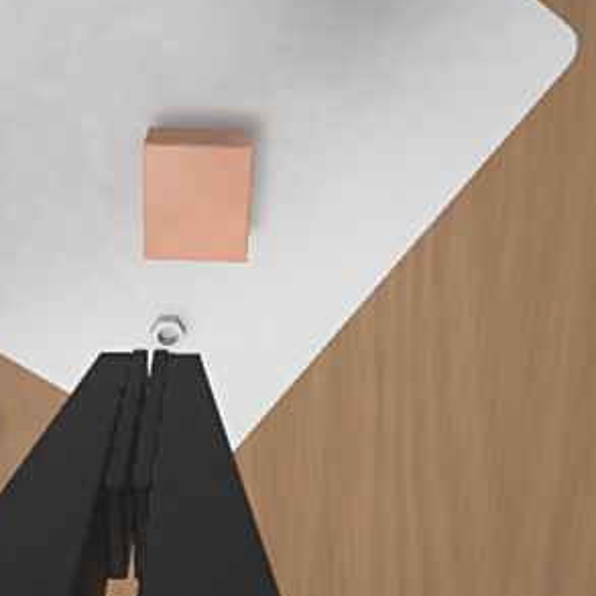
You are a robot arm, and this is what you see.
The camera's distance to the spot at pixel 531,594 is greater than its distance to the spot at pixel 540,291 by 0.093 meters.
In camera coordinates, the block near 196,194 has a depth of 0.275 meters.
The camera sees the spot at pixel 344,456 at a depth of 0.394 meters.
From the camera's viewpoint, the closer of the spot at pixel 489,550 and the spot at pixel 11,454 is the spot at pixel 11,454.
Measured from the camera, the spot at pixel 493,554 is 0.439 meters away.
